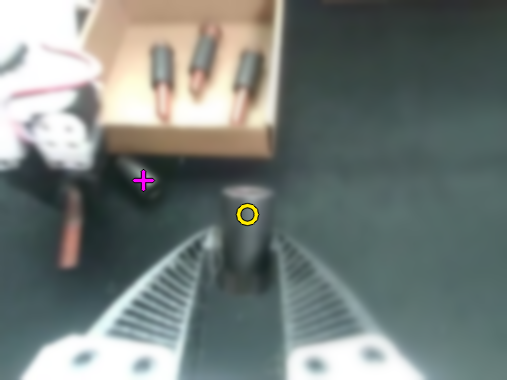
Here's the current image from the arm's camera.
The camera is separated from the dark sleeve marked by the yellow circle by 12 centimetres.
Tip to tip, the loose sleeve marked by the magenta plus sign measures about 4 centimetres.
